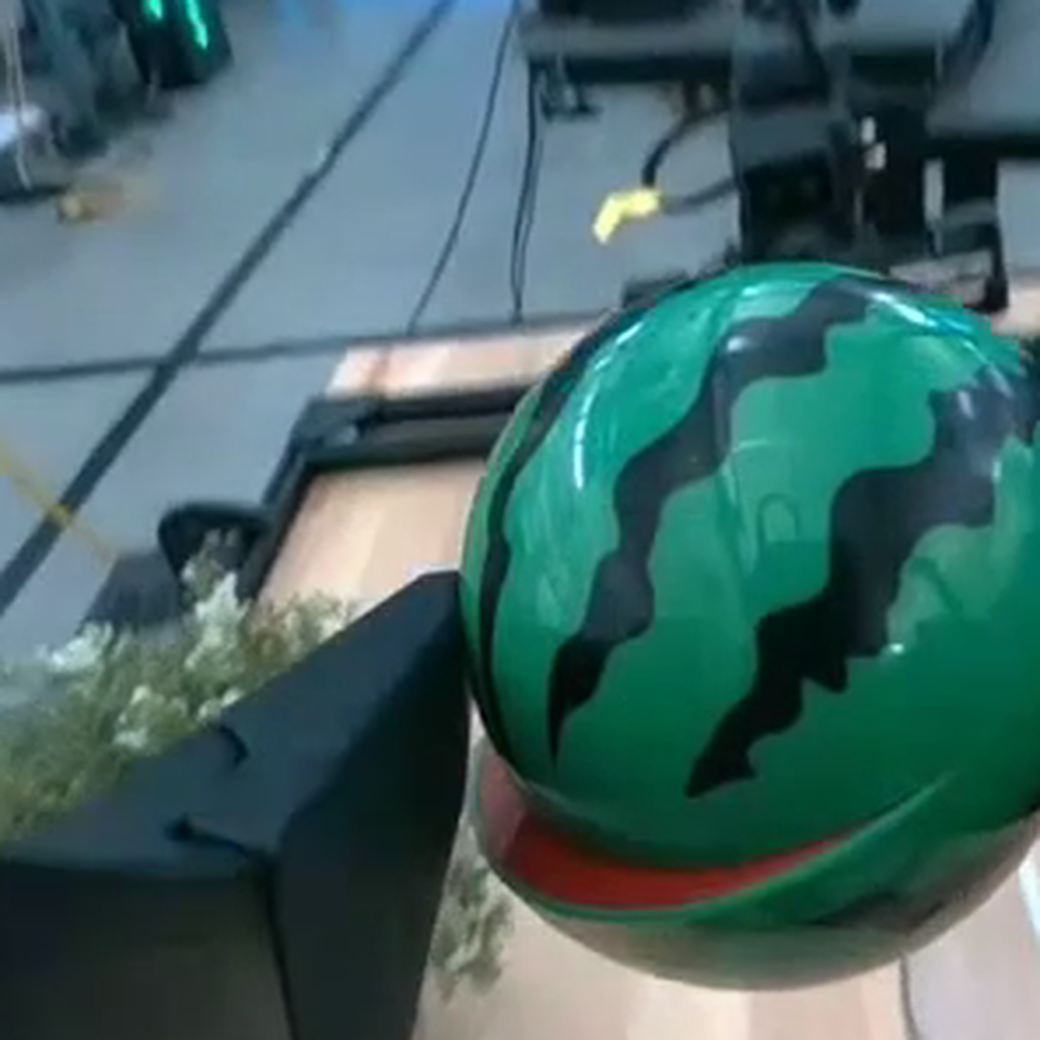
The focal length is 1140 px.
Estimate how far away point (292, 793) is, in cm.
6.6
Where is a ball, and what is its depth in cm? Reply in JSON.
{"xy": [789, 618], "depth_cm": 8.5}
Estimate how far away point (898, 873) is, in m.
0.091
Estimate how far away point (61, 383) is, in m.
2.719
